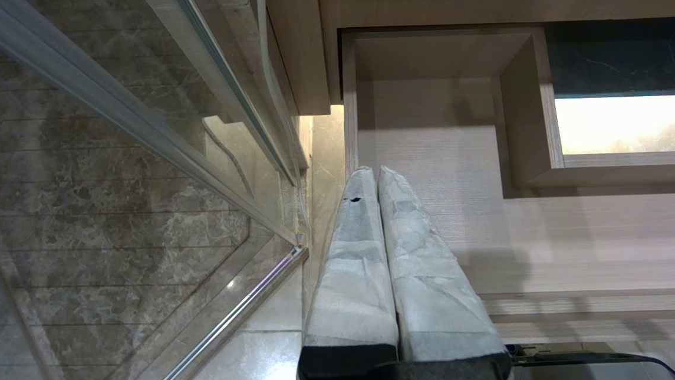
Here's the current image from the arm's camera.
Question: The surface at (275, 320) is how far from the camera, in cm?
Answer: 78.7

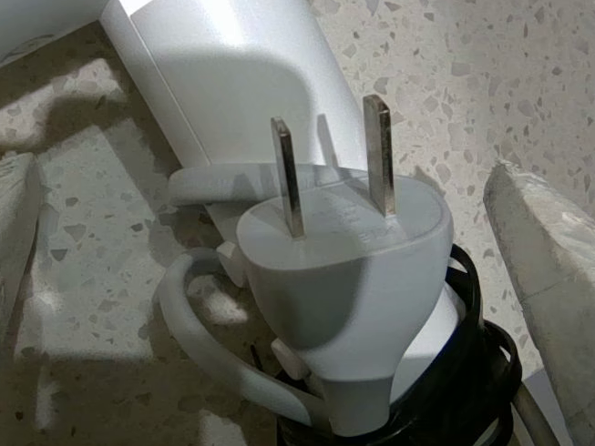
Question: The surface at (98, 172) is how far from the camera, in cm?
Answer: 15.0

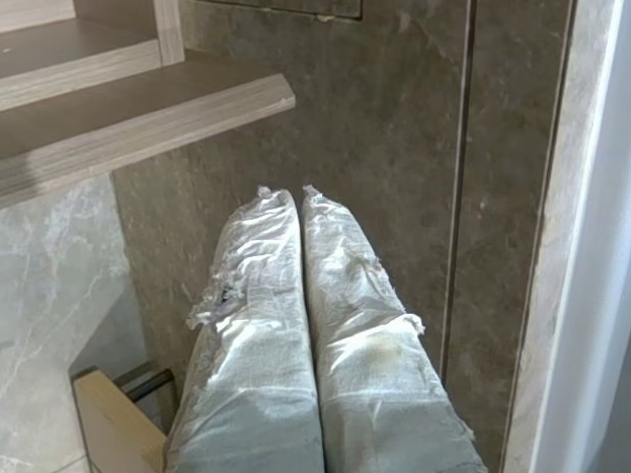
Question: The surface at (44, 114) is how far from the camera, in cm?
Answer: 34.7

